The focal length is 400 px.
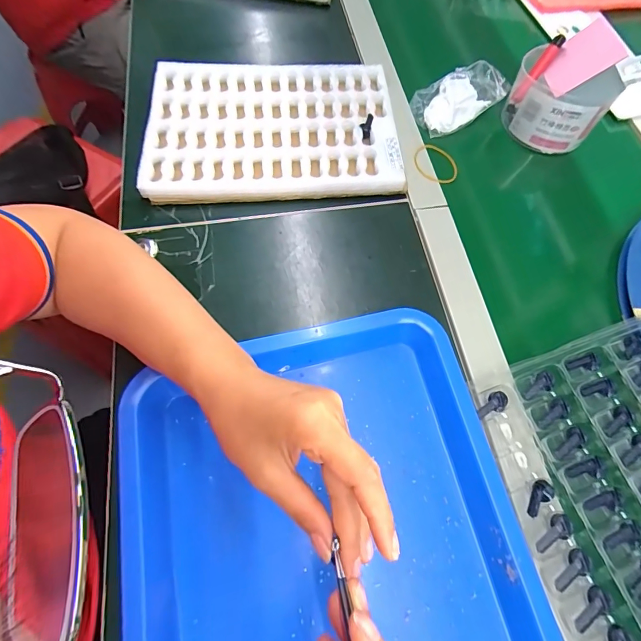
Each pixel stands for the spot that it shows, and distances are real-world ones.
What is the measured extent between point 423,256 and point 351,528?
10.41 inches

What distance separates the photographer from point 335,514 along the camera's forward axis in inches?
9.32

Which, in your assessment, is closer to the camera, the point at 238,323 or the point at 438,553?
the point at 438,553

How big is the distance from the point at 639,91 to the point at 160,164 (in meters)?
0.62

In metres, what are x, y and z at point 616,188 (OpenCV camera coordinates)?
(0.458, -0.206, 0.577)

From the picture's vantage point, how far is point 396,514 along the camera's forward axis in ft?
1.05

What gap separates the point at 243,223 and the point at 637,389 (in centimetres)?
39.4

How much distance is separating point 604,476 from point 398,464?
6.29 inches

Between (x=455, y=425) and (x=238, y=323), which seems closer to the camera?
(x=455, y=425)

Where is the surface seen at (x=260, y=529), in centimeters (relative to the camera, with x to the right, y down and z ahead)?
(-4.2, 15.1, 31.8)

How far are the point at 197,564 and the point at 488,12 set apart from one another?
0.88 meters

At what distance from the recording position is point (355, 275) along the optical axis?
0.40 meters

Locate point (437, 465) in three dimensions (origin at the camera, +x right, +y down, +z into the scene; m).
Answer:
(0.095, 0.114, 0.330)

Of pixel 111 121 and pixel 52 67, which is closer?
pixel 52 67

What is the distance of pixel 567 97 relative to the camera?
413 mm

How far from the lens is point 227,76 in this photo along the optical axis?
0.46 meters

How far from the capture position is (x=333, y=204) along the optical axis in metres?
0.43

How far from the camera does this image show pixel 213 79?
18.17 inches

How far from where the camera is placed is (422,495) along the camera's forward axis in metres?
0.33

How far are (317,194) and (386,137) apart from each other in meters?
0.10

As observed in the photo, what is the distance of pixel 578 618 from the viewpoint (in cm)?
28.4

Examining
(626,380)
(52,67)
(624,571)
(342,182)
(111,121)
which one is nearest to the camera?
(624,571)

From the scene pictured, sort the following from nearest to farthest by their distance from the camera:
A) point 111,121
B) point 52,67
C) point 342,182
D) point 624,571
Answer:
1. point 624,571
2. point 342,182
3. point 52,67
4. point 111,121
